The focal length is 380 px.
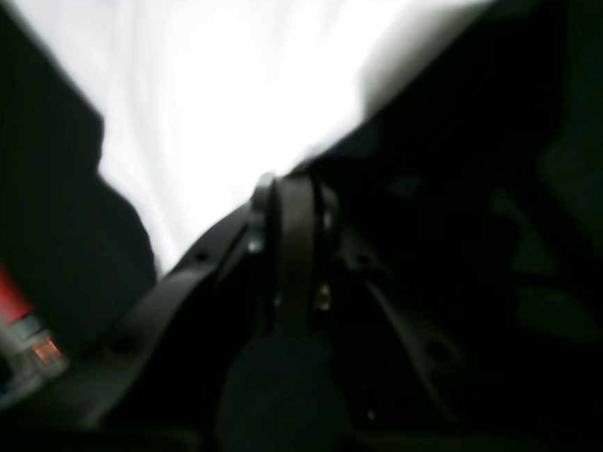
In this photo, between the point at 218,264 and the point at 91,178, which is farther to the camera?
the point at 91,178

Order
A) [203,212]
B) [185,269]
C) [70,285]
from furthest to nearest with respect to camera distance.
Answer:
[70,285] → [203,212] → [185,269]

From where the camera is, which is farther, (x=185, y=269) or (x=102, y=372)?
(x=185, y=269)

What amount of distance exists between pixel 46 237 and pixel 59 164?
0.081 metres

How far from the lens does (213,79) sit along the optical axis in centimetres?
13.4

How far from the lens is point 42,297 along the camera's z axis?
1.055 feet

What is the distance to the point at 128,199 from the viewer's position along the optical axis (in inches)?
7.69

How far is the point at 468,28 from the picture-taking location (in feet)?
0.301

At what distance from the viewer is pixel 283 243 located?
0.301 feet

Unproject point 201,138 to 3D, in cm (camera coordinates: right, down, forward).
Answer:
(-4.0, -3.5, 14.9)

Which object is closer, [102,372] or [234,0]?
[102,372]

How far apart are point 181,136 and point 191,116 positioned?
11 mm

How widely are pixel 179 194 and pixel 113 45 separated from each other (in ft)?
0.224

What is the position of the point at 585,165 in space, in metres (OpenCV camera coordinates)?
(0.066, -0.014, 0.090)

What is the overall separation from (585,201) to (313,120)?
0.076m

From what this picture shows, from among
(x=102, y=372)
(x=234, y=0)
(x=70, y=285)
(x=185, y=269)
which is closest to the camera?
(x=102, y=372)

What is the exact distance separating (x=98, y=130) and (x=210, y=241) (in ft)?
0.447

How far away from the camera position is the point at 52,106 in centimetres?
20.9

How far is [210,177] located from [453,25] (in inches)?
3.98

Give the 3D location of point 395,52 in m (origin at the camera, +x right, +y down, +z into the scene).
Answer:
(0.025, -0.046, 0.101)

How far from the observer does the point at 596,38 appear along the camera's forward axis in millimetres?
81

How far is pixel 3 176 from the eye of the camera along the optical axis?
0.293m

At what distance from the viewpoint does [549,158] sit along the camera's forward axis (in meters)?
0.093
